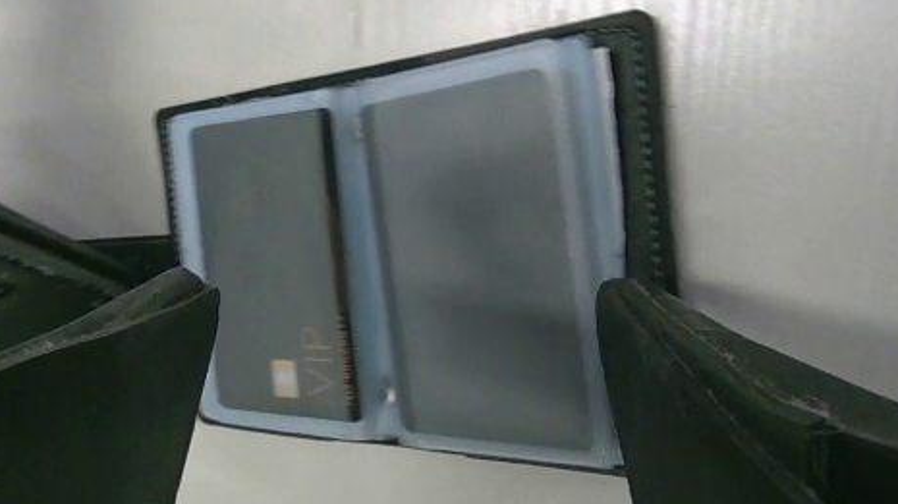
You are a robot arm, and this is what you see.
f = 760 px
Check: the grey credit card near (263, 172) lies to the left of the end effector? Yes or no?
yes

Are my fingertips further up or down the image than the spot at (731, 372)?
up

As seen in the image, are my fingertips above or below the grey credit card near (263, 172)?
below

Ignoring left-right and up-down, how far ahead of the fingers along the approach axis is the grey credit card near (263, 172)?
approximately 6.3 cm

